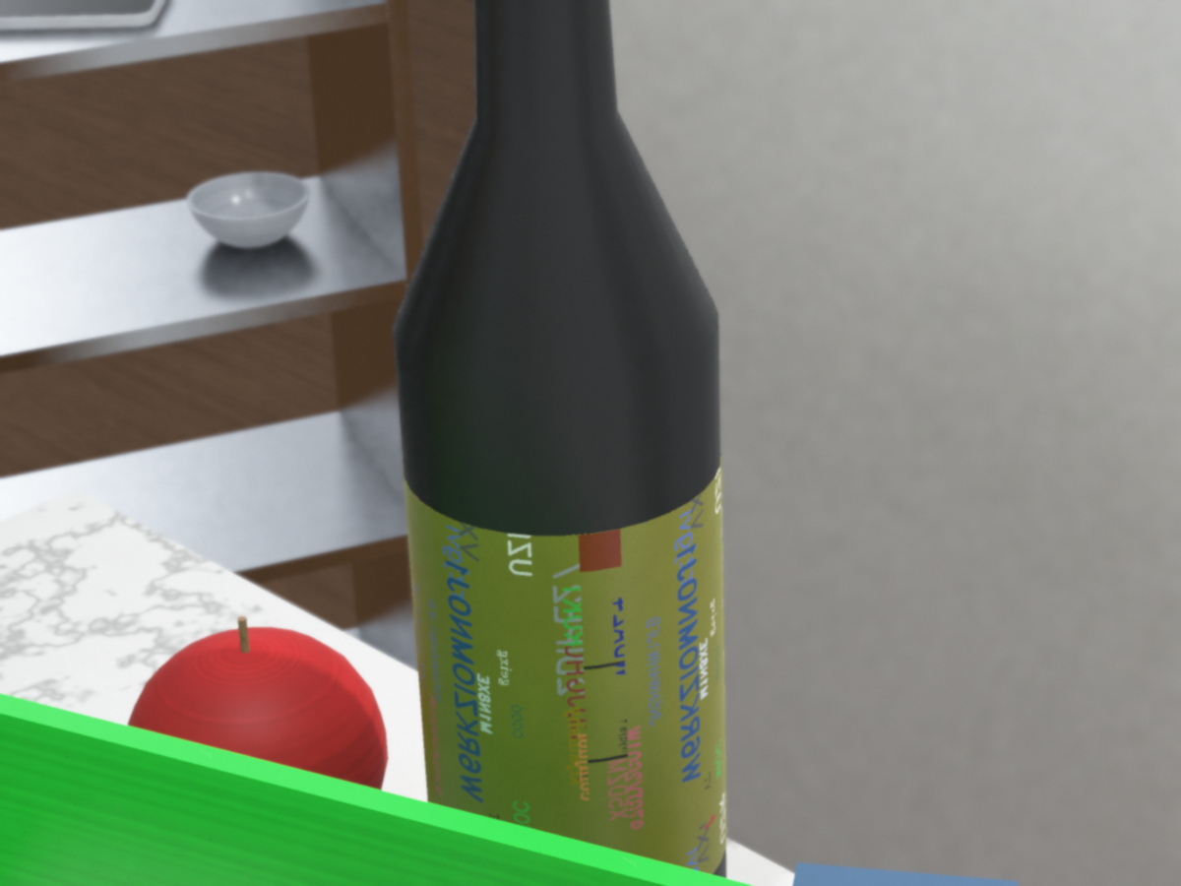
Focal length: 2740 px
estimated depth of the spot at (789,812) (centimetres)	112.4
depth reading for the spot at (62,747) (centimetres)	61.0
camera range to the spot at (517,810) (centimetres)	65.8
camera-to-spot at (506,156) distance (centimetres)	60.3
